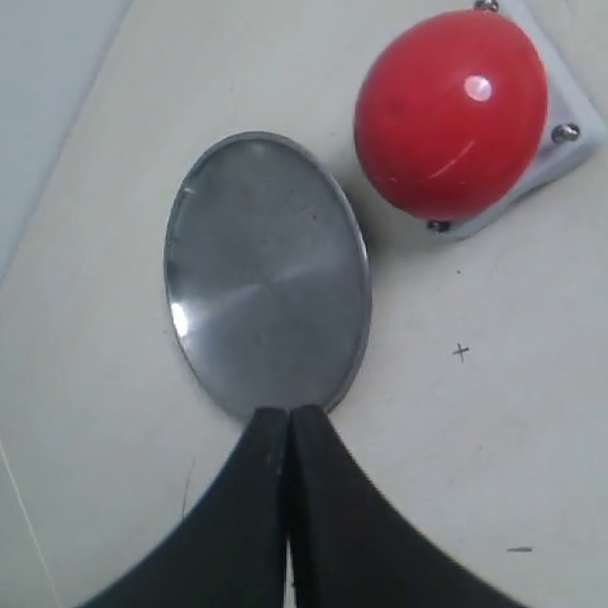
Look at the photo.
**Question:** Which is closer to the hand's fingertips, the steel plate near (265, 271) or the red button near (451, 114)?
**Answer:** red button

